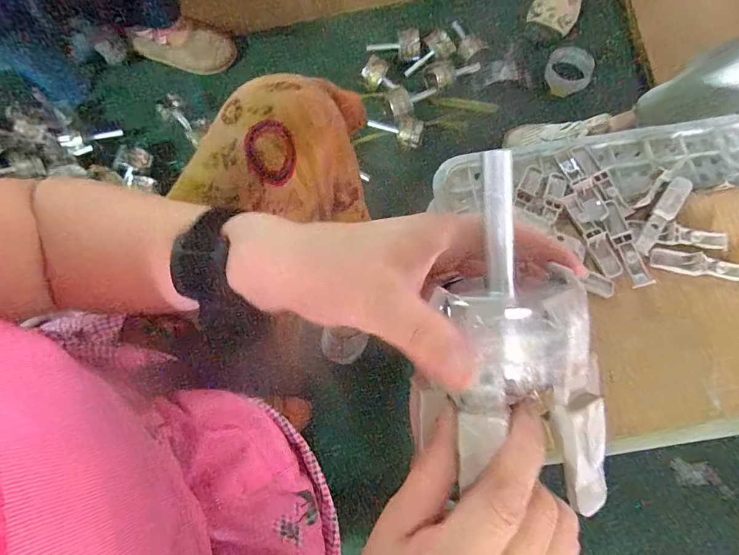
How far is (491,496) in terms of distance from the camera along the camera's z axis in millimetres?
160

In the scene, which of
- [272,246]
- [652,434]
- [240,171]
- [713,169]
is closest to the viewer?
[272,246]

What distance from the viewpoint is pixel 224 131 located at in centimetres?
34.8

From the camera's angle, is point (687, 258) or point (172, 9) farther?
point (172, 9)

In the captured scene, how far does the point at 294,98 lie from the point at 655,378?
44.1cm

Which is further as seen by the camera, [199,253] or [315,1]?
[315,1]

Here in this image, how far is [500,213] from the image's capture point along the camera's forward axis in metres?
0.193

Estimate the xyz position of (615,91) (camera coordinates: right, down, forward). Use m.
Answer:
(0.539, -0.407, 0.943)

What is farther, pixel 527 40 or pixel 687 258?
pixel 527 40

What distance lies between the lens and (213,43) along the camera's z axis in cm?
94.8

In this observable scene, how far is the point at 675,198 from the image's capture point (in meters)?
0.466

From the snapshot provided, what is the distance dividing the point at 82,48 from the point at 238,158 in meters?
0.827

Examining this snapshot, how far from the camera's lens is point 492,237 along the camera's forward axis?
19.6 centimetres

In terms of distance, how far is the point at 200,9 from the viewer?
88.4 cm

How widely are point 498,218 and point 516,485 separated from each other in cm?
11.0

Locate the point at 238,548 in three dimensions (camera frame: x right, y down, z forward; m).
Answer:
(-0.086, 0.178, 0.282)

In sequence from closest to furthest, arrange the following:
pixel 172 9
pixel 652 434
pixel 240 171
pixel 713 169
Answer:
pixel 240 171 < pixel 652 434 < pixel 713 169 < pixel 172 9

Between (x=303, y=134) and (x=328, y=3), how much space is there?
0.750 meters

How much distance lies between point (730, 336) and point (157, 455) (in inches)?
21.11

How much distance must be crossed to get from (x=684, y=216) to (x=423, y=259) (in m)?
0.421

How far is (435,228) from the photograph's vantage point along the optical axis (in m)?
0.202

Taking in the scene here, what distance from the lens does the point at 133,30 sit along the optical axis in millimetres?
872

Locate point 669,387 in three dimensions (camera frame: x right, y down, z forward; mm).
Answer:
(305, 112, 436)
